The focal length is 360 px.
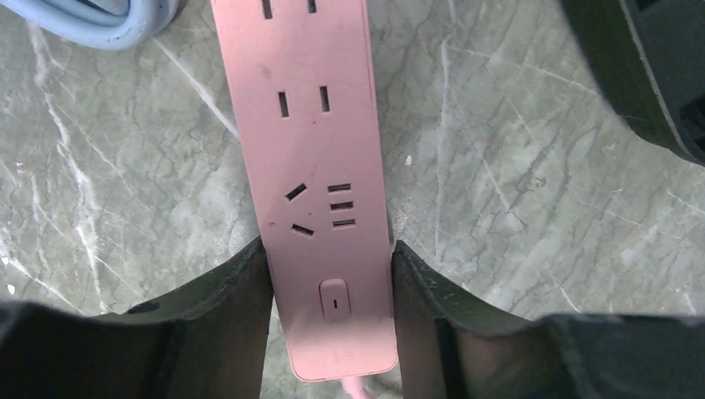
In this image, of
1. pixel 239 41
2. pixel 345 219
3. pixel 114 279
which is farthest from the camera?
pixel 114 279

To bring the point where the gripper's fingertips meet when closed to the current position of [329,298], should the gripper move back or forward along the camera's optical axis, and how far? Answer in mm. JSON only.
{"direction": "back", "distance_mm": 18}

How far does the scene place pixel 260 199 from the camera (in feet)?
0.390

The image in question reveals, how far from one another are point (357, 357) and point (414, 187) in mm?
72

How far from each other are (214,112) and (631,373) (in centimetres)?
13.8

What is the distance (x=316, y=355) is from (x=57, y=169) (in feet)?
0.402

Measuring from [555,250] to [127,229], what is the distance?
0.190 metres

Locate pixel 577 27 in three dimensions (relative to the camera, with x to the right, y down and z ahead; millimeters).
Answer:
(84, -65, 132)

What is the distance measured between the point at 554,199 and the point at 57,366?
17.4 centimetres

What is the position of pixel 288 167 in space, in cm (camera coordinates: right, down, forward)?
(-2.0, -1.1, 11.5)

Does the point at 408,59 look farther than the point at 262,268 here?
Yes

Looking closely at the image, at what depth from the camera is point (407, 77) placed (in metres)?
0.137

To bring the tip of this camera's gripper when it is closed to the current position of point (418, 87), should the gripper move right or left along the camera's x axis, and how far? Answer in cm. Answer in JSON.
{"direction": "right", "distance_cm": 3.2}

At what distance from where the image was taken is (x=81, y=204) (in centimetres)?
14.1

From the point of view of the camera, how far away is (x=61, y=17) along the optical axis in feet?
0.366

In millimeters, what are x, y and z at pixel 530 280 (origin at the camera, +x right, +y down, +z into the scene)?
(86, 38, 172)

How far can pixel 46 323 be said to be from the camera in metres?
0.036

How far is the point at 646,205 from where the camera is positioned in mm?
165

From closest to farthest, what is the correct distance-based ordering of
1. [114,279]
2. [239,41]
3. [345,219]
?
[239,41]
[345,219]
[114,279]

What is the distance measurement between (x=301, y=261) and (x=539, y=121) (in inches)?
4.39

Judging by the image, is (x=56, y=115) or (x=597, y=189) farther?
(x=597, y=189)

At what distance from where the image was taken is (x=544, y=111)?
0.147 meters

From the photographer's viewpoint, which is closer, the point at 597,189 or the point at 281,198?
the point at 281,198

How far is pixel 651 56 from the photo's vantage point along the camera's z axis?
11.0 centimetres

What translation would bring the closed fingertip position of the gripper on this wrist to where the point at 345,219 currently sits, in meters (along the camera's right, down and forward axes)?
(0.004, -0.011, -0.026)

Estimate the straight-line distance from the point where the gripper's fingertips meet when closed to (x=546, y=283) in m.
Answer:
0.106

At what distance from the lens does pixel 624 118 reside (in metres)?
0.143
